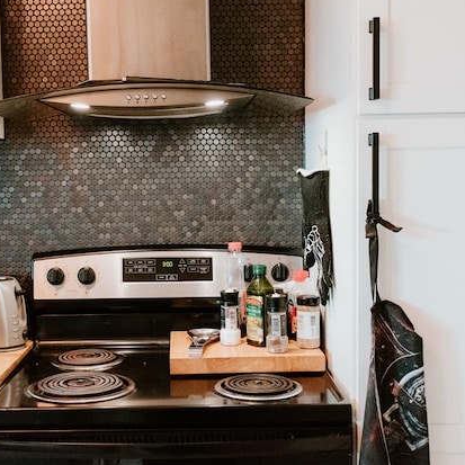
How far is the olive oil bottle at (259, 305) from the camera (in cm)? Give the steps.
Edge pixels: (263, 264), (251, 345)
Actual span ≈ 21.9 cm
Span in the image = √((263 - 251)² + (345 - 264)²) = 82 px
Focal length ≈ 660 px
Distance from the camera = focal length · actual span / span in the image = 660 · 21.9 / 82 = 176.3 cm
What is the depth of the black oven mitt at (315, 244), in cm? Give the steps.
Edge pixels: (315, 170), (322, 304)
Actual span ≈ 35.9 cm
Span in the image = √((322 - 315)² + (304 - 170)²) = 134 px
Distance from the camera = focal length · actual span / span in the image = 660 · 35.9 / 134 = 176.8 cm
